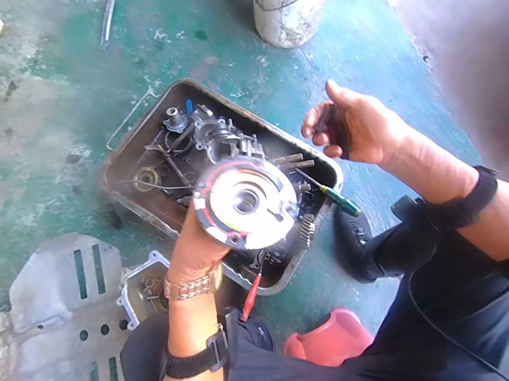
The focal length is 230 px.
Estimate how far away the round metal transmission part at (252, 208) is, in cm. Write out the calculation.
Edge pixels: (193, 202), (297, 202)
Physical size parallel to the image plane ≈ 12.4 cm
Size in pixels = 297 − 193 = 104 px
Depth = focal length × physical size / size in pixels = 230 × 12.4 / 104 = 27.4 cm
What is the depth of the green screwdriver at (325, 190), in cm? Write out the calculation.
Edge pixels: (297, 168), (358, 215)
Physical size parallel to the image plane ≈ 22.4 cm
Size in pixels = √((358 − 297)² + (215 − 168)²) = 77 px
Depth = focal length × physical size / size in pixels = 230 × 22.4 / 77 = 66.9 cm
